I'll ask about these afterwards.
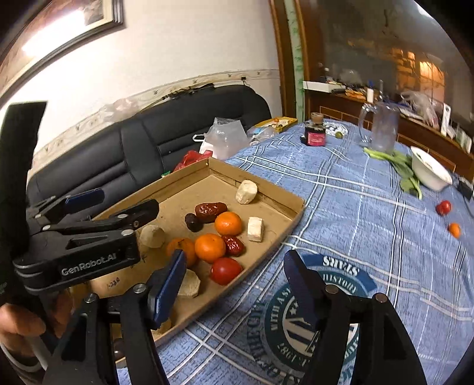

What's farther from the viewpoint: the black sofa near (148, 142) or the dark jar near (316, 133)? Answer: black sofa
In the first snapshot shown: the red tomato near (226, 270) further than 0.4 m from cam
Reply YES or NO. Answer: NO
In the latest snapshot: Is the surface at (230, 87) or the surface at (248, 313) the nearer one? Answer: surface at (248, 313)
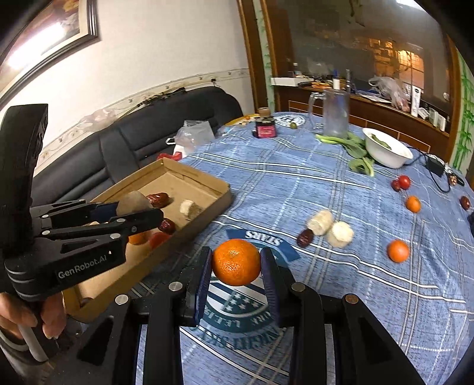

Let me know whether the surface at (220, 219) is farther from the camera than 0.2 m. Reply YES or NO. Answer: YES
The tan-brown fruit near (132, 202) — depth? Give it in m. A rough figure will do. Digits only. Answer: 0.15
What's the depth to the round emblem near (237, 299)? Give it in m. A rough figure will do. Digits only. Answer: 0.18
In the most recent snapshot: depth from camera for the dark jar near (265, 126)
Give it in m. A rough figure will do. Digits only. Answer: 0.46
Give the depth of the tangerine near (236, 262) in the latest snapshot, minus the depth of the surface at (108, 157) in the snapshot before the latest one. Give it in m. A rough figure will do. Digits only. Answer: -0.70
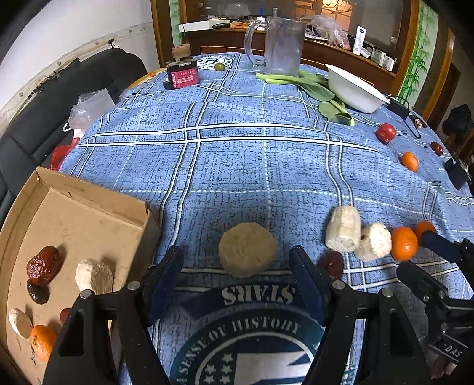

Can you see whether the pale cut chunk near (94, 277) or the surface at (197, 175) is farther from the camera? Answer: surface at (197, 175)
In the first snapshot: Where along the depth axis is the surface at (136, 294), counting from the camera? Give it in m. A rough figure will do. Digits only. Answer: 0.07
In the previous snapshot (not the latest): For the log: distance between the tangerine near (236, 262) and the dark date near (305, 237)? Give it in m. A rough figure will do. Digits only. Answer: 0.13
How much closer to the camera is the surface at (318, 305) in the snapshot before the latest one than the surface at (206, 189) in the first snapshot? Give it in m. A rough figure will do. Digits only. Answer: 0.26
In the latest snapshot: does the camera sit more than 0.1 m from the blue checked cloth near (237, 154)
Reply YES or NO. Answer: YES
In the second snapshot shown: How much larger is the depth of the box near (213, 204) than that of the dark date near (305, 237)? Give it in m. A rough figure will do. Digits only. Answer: 0.05
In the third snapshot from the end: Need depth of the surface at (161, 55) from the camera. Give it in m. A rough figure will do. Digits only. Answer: 0.85
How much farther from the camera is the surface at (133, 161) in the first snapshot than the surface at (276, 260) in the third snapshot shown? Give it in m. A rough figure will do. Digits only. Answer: 0.76
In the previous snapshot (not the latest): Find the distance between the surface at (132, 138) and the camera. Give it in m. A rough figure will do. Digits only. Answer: 0.93
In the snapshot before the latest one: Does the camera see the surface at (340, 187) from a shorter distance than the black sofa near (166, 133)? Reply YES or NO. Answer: YES
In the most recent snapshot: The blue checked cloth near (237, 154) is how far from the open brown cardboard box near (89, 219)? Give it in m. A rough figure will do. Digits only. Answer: 0.17
